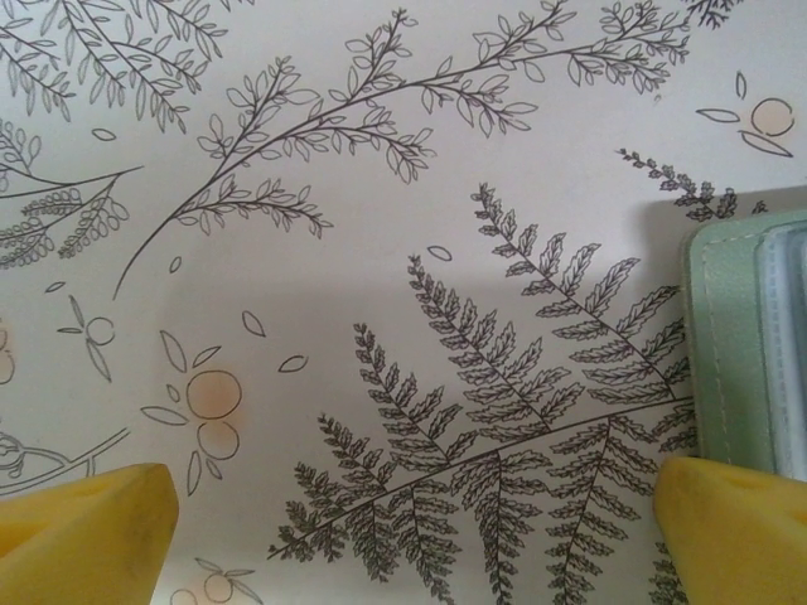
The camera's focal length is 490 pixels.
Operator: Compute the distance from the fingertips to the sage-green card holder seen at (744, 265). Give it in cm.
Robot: 7.4
